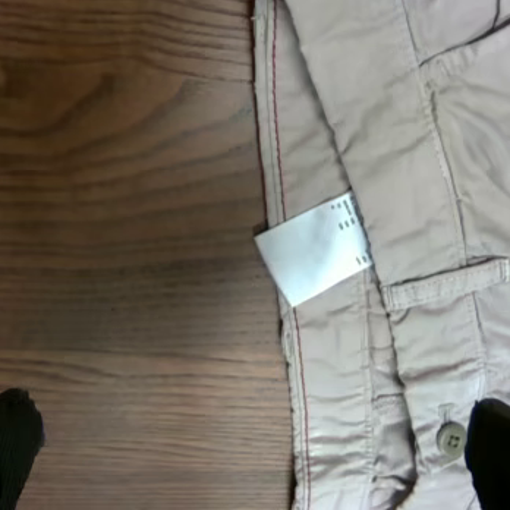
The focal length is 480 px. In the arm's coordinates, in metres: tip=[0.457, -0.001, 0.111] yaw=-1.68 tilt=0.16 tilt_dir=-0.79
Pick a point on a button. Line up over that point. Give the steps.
Button: at (450, 440)
Where the gripper would land: (223, 238)
Offset right in the picture ≈ 0.123 m
Offset up in the picture ≈ -0.119 m
Picture right, in the arm's axes = (cos(yaw), sin(yaw)) = (cos(-1.68), sin(-1.68)) = (-0.109, -0.994)
Picture up, in the arm's axes = (-sin(yaw), cos(yaw)) = (0.994, -0.109)
Move = offset right * picture right + offset up * picture up = 0.123 * (-0.109, -0.994) + (-0.119) * (0.994, -0.109) = (-0.132, -0.109) m
New position = tip + move = (0.457, -0.001) + (-0.132, -0.109) = (0.325, -0.110) m
Distance to move = sqrt((-0.132)^2 + (-0.109)^2) = 0.171 m
Lined up before moving (within 0.02 m)? 0.171 >= 0.02, so no
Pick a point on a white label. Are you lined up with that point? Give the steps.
White label: at (314, 249)
Where the gripper would land: (223, 238)
Offset right in the picture ≈ 0.040 m
Offset up in the picture ≈ -0.007 m
Picture right, in the arm's axes = (cos(yaw), sin(yaw)) = (cos(-1.68), sin(-1.68)) = (-0.109, -0.994)
Picture up, in the arm's axes = (-sin(yaw), cos(yaw)) = (0.994, -0.109)
Move = offset right * picture right + offset up * picture up = 0.040 * (-0.109, -0.994) + (-0.007) * (0.994, -0.109) = (-0.011, -0.039) m
New position = tip + move = (0.457, -0.001) + (-0.011, -0.039) = (0.446, -0.040) m
Distance to move = sqrt((-0.011)^2 + (-0.039)^2) = 0.041 m
Lined up (within 0.02 m)? 0.041 >= 0.02, so no
